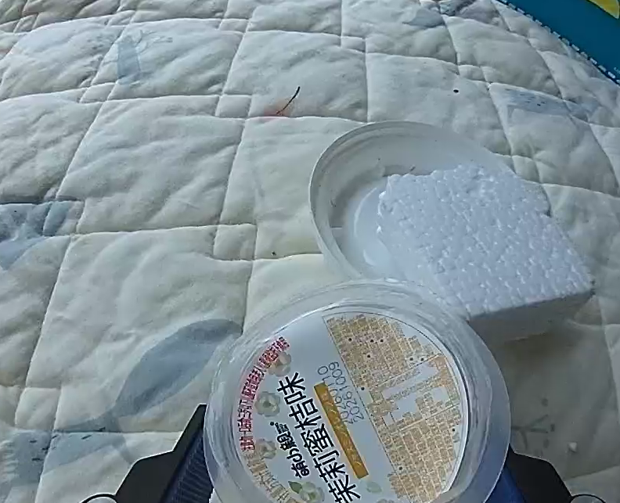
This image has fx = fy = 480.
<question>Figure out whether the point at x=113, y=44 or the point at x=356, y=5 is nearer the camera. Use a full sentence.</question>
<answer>Measured from the camera, the closer of the point at x=356, y=5 and the point at x=113, y=44 is the point at x=113, y=44.</answer>
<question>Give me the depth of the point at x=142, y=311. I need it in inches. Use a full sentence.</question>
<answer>From the viewpoint of this photo, the point at x=142, y=311 is 6.4 in away.</answer>
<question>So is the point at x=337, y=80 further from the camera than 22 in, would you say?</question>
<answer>nope</answer>
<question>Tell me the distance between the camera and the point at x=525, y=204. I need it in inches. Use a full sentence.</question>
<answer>Along the camera's viewing axis, the point at x=525, y=204 is 6.2 in out.</answer>
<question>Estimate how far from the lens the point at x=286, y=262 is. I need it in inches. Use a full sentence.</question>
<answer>Measured from the camera, the point at x=286, y=262 is 7.1 in away.</answer>
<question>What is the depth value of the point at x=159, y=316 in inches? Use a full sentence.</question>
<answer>From the lens, the point at x=159, y=316 is about 6.4 in away.</answer>
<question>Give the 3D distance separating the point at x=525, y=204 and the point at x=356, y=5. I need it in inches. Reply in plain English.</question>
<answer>Straight-line distance, the point at x=525, y=204 to the point at x=356, y=5: 8.2 in.</answer>
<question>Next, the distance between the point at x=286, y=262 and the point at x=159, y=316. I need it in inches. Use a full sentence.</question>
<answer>The distance from the point at x=286, y=262 to the point at x=159, y=316 is 2.0 in.</answer>
